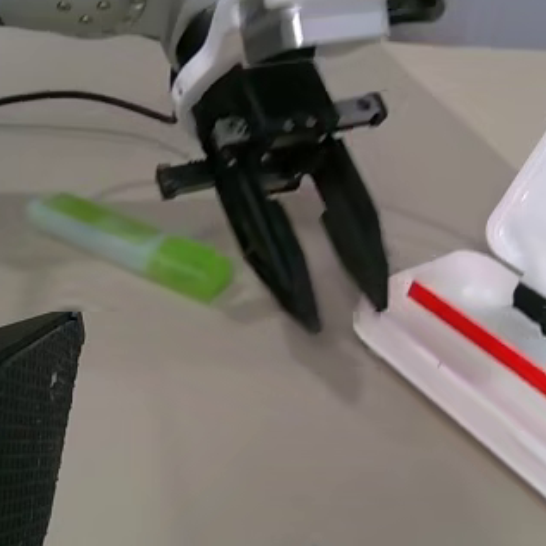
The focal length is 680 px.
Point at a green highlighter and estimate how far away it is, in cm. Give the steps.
Location: (185, 266)
Edges: (120, 265), (138, 222)
Apparent span = √((138 - 120)² + (265 - 222)²) = 47 px
Physical span ≈ 2.3 cm
Depth = focal length × physical span / apparent span = 680 × 2.3 / 47 = 33.3 cm
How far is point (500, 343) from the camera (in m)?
0.294
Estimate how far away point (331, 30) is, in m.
0.221
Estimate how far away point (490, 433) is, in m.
0.251
